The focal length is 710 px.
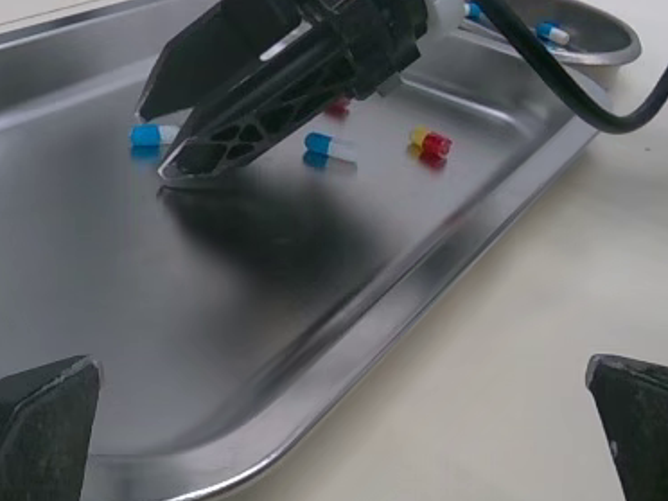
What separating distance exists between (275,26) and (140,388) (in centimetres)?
13.9

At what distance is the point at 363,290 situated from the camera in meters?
0.213

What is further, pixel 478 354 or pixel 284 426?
pixel 478 354

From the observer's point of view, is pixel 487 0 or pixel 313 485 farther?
pixel 487 0

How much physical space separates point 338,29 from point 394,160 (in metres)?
0.077

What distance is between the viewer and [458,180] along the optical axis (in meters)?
0.280

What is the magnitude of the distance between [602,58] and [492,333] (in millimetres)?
210

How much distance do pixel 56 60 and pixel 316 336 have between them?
0.578 feet

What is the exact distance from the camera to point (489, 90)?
13.44 inches

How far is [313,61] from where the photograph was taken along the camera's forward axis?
0.729 ft

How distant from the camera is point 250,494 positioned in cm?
14.7

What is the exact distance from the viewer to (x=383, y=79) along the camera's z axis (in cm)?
23.6

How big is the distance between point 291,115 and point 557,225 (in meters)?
0.104

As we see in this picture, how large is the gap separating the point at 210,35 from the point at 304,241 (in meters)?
0.088

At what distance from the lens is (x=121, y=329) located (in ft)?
0.604

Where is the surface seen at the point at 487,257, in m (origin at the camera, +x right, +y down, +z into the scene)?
(0.050, 0.003, 0.238)

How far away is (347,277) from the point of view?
21.8 centimetres

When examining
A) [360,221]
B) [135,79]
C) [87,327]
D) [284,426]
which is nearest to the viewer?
[284,426]

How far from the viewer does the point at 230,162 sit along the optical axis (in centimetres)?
24.5

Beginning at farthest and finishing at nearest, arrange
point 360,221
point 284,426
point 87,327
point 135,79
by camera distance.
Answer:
point 135,79
point 360,221
point 87,327
point 284,426

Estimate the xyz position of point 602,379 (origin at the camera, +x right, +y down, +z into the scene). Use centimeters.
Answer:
(3.7, 1.8, 9.9)

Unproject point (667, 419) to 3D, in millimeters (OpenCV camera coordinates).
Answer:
(39, 20, 84)

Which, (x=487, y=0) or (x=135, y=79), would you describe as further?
(x=135, y=79)
